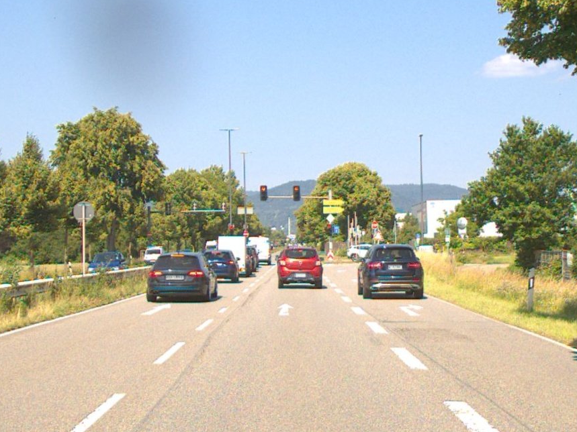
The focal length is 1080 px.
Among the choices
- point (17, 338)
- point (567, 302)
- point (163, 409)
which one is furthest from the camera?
point (567, 302)

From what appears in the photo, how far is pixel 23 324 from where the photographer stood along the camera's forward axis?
2103 cm

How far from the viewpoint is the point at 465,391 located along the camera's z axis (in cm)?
1159

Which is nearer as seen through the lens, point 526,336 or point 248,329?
point 526,336

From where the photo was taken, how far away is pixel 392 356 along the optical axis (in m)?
15.4

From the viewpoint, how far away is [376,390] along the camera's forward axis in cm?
1154

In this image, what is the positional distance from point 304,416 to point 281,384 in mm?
2238

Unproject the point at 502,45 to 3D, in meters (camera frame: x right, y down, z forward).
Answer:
(3.87, -2.93, 19.56)

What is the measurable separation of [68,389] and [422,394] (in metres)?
3.81

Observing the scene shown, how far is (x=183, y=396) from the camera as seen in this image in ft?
36.4

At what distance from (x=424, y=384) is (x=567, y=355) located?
13.5ft

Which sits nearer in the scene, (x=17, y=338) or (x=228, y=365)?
(x=228, y=365)

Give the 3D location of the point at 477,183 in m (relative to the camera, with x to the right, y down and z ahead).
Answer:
(11.47, -1.90, 65.54)

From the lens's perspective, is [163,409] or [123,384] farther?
[123,384]

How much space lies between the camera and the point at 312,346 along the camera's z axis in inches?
663

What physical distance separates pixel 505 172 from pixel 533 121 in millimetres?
3672

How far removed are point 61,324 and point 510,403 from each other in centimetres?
1324

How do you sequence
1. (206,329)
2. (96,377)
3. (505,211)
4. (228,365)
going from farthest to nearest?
(505,211) → (206,329) → (228,365) → (96,377)

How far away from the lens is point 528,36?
2110 centimetres

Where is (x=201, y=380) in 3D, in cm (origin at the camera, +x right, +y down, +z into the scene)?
(-99, 179, 1236)

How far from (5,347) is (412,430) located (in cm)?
923

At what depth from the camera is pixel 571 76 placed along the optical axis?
20.6m

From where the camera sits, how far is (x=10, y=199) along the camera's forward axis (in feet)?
244
